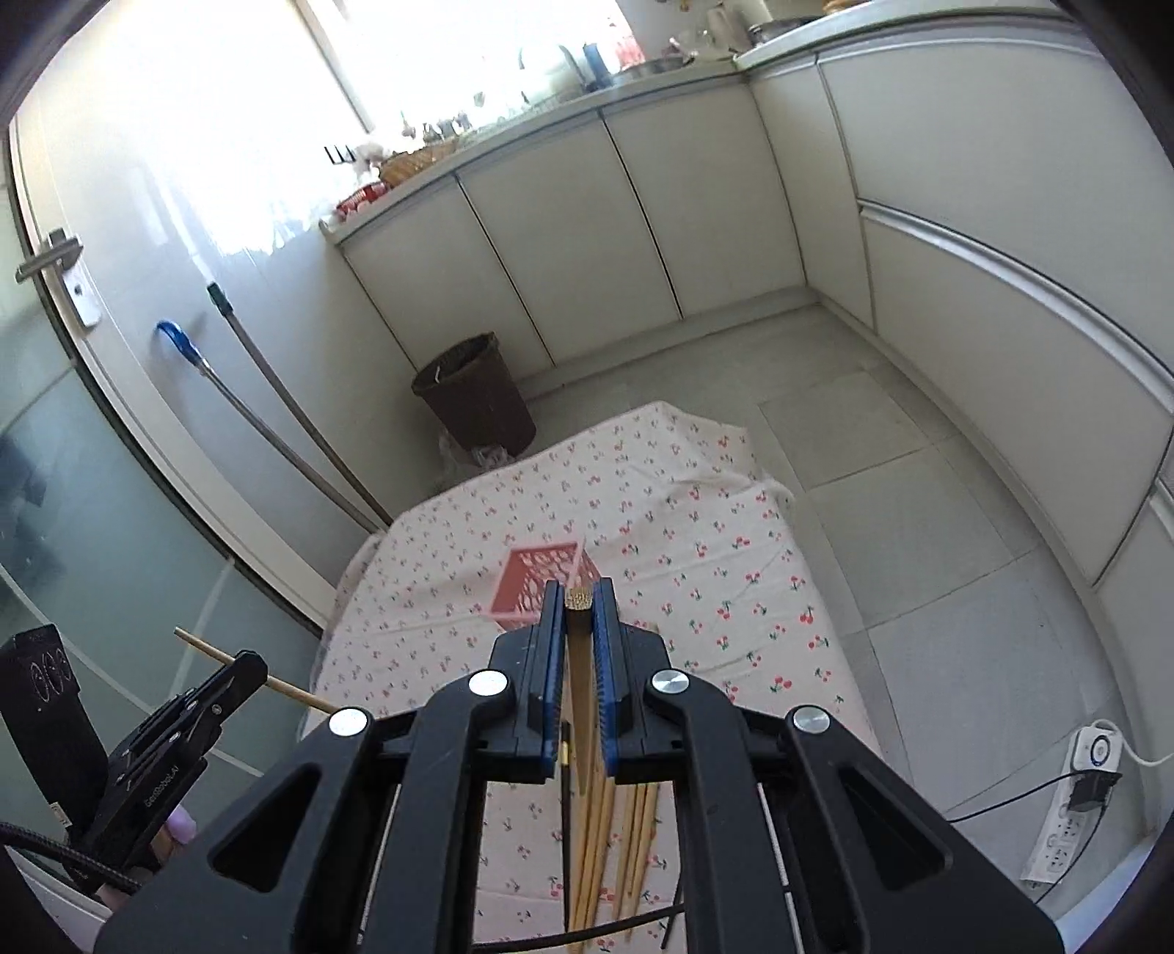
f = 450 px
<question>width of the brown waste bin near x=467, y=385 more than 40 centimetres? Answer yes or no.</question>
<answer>No.</answer>
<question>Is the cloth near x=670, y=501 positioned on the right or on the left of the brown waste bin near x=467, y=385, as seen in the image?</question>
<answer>right</answer>
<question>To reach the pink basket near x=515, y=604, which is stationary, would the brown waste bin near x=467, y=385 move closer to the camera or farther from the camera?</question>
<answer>closer</answer>
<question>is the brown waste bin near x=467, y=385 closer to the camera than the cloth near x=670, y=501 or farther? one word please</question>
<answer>farther</answer>
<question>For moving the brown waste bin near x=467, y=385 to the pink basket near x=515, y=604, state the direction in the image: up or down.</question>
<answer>down</answer>
